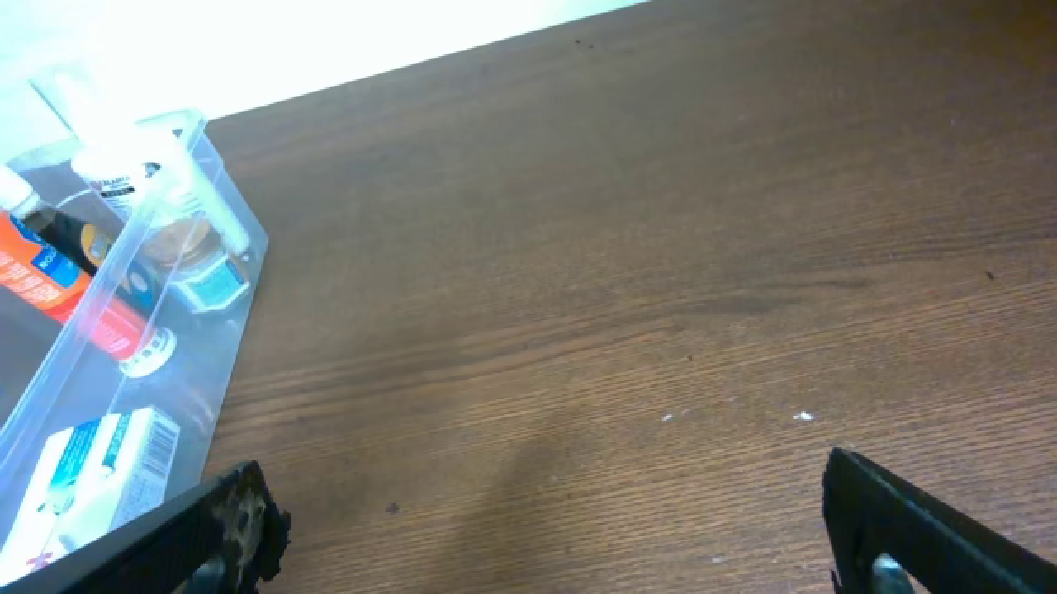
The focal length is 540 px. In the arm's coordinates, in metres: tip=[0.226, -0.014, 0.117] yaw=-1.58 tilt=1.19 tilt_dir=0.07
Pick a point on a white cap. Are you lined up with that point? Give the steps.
White cap: at (27, 198)
Where the gripper would land, going straight down: below the image
Offset right in the image ≈ -0.286 m
Offset up in the image ≈ 0.196 m
Image right, in the arm's axes = (cos(yaw), sin(yaw)) = (cos(-1.58), sin(-1.58)) = (-0.009, -1.000)
Image up, in the arm's axes = (-sin(yaw), cos(yaw)) = (1.000, -0.009)
Move = offset right × image right + offset up × image up = -0.286 × (-0.009, -1.000) + 0.196 × (1.000, -0.009) = (0.199, 0.284) m
New position = tip + move = (0.226, -0.014) + (0.199, 0.284) = (0.425, 0.270) m
Length of the move = √(0.199² + 0.284²) = 0.347 m
Lined up (within 0.02 m)? 0.347 ≥ 0.02, so no
